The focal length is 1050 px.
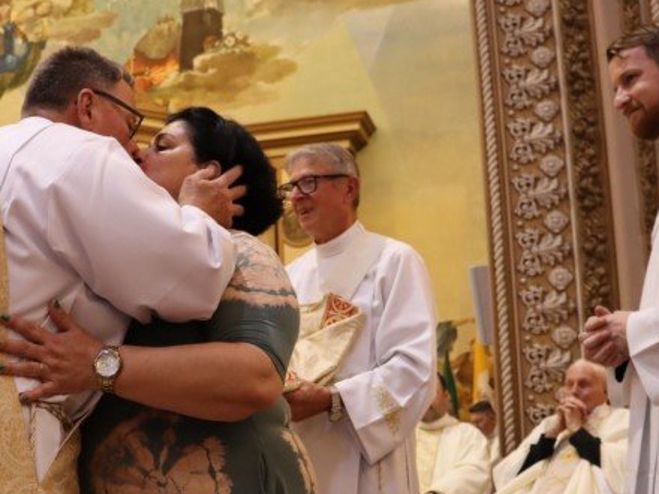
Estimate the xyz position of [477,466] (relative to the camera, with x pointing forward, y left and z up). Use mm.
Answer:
(6330, -882, -1317)

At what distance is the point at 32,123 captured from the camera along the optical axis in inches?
68.5

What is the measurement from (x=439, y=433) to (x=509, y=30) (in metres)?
2.55

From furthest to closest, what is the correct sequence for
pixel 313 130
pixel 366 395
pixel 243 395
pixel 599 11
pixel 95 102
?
pixel 313 130 > pixel 599 11 > pixel 366 395 > pixel 95 102 > pixel 243 395

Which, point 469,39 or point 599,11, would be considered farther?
point 469,39

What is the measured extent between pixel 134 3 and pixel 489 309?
8835mm

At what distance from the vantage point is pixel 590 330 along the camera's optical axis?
8.70 feet

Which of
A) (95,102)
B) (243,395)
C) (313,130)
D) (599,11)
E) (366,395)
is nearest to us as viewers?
(243,395)

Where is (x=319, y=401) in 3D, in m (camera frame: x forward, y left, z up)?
(2.98, 0.03, -0.44)

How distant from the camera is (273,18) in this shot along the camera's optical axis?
46.6 feet

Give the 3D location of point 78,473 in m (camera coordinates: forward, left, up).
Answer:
(1.62, 0.40, -0.36)

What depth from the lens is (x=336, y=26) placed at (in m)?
14.0

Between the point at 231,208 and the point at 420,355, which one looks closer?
the point at 231,208

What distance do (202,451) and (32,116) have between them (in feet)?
2.30

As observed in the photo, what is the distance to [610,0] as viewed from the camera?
5693 millimetres

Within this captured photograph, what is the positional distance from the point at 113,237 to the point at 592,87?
453cm

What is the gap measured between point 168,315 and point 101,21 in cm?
1396

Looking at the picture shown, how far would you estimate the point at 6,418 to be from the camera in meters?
1.49

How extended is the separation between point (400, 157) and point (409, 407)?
1022cm

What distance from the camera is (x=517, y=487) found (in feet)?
17.9

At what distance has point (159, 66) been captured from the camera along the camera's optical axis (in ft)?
47.2

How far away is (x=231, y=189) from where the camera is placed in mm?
2032

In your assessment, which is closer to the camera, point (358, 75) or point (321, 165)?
point (321, 165)
